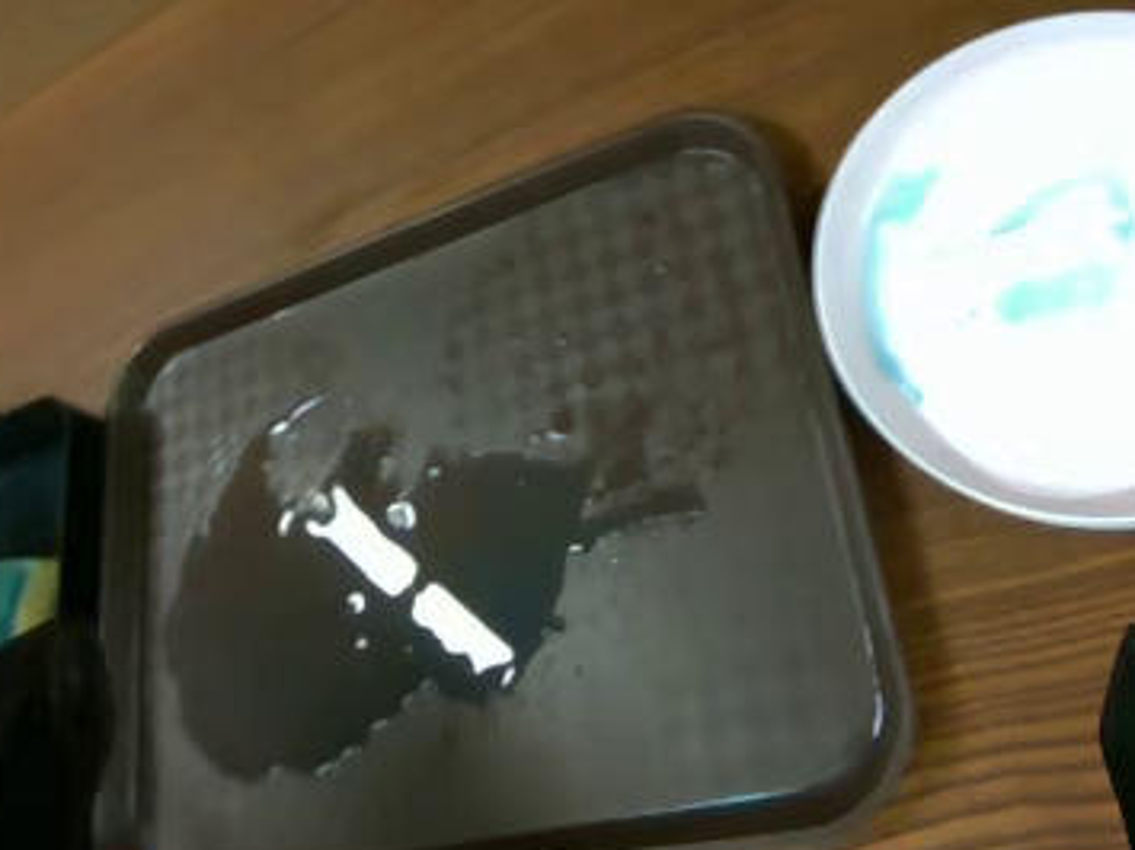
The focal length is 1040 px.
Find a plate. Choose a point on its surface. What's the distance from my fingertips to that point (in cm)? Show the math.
Where the fingertips would meet: at (605, 670), depth ~ 9.5 cm
Plate: at (1114, 263), depth ~ 37.6 cm
Ahead = object depth - fingertip depth = 37.6 - 9.5 = 28.1 cm
Right of the fingertips ~ 18.4 cm
Down from the fingertips ~ -4.4 cm
Total distance = sqrt(ahead**2 + right**2 + down**2) = sqrt(28.1**2 + 18.4**2 + (-4.4)**2) = 33.9 cm
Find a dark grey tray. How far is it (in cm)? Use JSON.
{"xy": [650, 263], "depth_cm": 46.8}
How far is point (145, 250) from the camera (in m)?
0.639
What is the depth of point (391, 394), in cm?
51.2
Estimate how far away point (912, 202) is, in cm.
41.2
